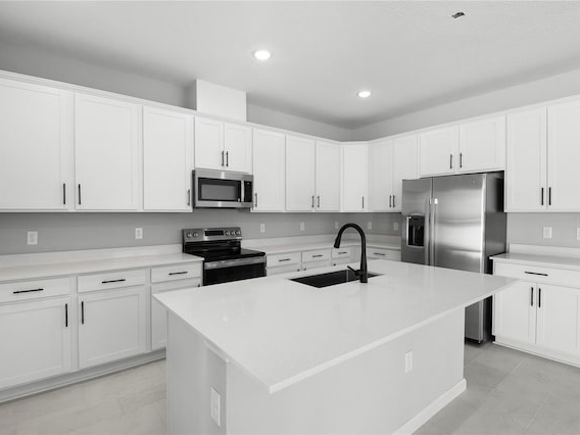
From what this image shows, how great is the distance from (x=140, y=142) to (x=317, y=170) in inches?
93.8

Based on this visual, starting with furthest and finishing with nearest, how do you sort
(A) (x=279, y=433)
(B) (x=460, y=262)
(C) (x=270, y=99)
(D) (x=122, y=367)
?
(C) (x=270, y=99), (B) (x=460, y=262), (D) (x=122, y=367), (A) (x=279, y=433)

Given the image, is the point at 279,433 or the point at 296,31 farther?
the point at 296,31

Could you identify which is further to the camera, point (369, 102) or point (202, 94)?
point (369, 102)

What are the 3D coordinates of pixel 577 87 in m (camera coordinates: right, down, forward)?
(2.92, -1.32, 3.33)

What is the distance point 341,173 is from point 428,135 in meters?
1.28

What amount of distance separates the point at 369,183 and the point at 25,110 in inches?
159

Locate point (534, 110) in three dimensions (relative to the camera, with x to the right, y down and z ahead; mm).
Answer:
(2444, -1068, 3273)

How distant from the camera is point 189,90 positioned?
3.63 metres

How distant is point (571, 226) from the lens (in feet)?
10.9

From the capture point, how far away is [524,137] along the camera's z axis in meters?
3.34

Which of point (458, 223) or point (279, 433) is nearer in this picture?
point (279, 433)

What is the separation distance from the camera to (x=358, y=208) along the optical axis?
15.9 feet

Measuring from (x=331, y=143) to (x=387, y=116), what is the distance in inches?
38.1

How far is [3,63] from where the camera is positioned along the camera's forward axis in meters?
2.68

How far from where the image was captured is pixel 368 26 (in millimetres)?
2510

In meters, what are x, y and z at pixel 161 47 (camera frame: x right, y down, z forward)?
(-1.12, -1.49, 2.79)

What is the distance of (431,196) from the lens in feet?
12.3

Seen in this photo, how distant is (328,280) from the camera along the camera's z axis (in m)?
2.25

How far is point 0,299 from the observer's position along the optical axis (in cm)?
219

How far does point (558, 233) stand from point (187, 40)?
13.3 ft

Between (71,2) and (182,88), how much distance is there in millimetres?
1496

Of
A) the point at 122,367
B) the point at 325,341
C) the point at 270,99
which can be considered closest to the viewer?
the point at 325,341
